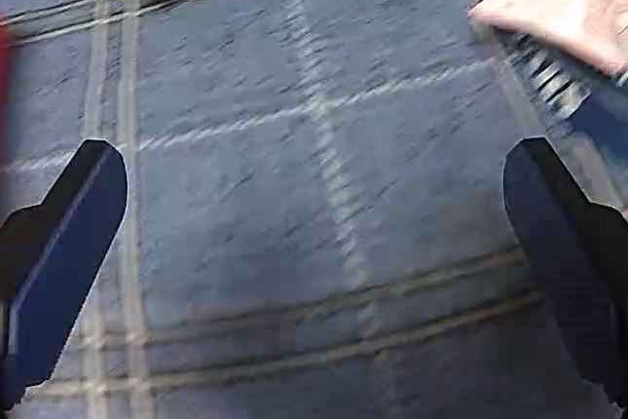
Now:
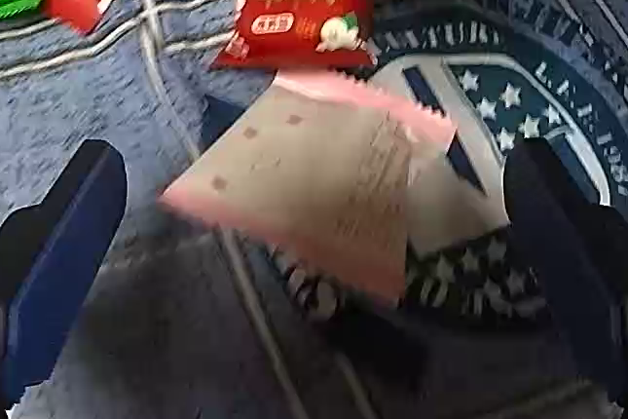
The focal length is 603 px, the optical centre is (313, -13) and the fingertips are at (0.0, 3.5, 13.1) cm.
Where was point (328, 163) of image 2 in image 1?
[573, 3]
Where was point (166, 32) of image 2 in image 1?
out of view
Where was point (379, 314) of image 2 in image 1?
[607, 108]
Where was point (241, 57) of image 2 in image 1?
out of view
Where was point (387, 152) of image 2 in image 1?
[608, 10]
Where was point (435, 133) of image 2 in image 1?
out of view
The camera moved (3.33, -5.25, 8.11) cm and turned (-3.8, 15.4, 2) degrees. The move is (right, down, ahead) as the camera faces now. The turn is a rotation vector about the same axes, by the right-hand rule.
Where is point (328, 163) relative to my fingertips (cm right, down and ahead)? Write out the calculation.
In image 1: (573, 3)
Lens distortion: large, but it mostly cancels out here
Without the rotation = (573, 3) rotated by (3.8, -15.4, -2) degrees = (397, -43)
Shift in y = -43 − 163 = -206 px
Pixels from centre = -43 − (-13) = -30 px
Depth = (focal length × move down − pixels from centre × move ahead) ÷ shift = (603 × (-5.25) − (-30) × 8.11) ÷ (-206) = (-3165.75 − (-243.3)) ÷ (-206) = -2922.45 ÷ (-206) = 14.2 cm
Right of the camera ≈ 0.4 cm
Down from the camera ≈ 4.3 cm
From the fingertips = (right, down, depth) − fingertips = (0.4, 4.3, 14.2) − (0.0, 3.5, 13.1) = (0.4, 0.8, 1.1) cm
Would closing now pinch that exact spot? maybe
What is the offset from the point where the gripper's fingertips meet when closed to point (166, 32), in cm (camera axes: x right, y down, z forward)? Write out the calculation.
In image 1: out of view, so can't triangulate
Depth ≈ 18.3 cm
Right of the camera = (x − centre x) × depth ÷ focal length = (166 − 313) × 18.3 ÷ 603 = -4.5 cm
Down from the camera = (y − centre y) × depth ÷ focal length = (32 − (-13)) × 18.3 ÷ 603 = 1.4 cm
From the fingertips = (right, down, depth) − fingertips = (-4.5, 1.4, 18.3) − (0.0, 3.5, 13.1) = (-4.5, -2.1, 5.2) cm
Would closing now pinch that exact spot? no
